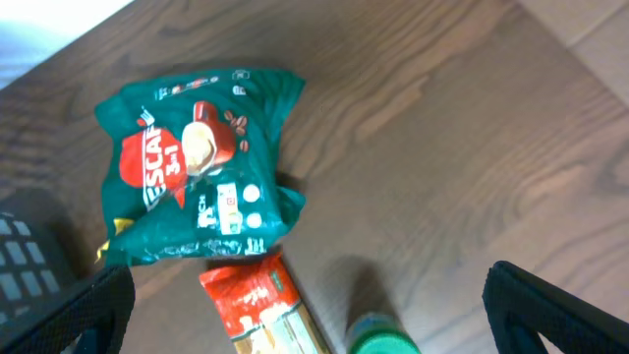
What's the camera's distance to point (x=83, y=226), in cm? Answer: around 38.7 centimetres
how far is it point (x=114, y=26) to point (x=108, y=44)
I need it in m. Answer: around 0.028 metres
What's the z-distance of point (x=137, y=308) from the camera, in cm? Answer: around 36.6 centimetres
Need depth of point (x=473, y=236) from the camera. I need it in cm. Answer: around 35.6 centimetres
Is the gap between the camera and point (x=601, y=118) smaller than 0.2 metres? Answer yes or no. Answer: no
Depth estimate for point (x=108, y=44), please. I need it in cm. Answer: around 42.8 centimetres
